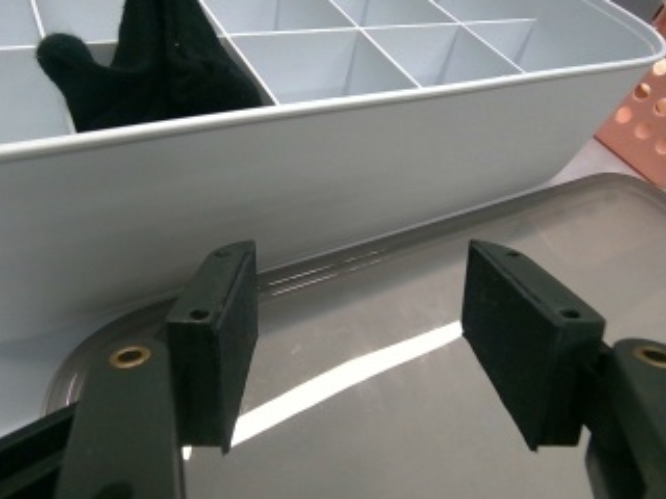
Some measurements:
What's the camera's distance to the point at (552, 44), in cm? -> 25.1 cm
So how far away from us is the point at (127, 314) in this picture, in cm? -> 14.4 cm
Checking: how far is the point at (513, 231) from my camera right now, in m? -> 0.219 m
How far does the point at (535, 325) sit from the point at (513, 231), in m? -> 0.154 m
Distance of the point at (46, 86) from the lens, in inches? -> 5.8 in
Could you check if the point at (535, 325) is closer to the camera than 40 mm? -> no
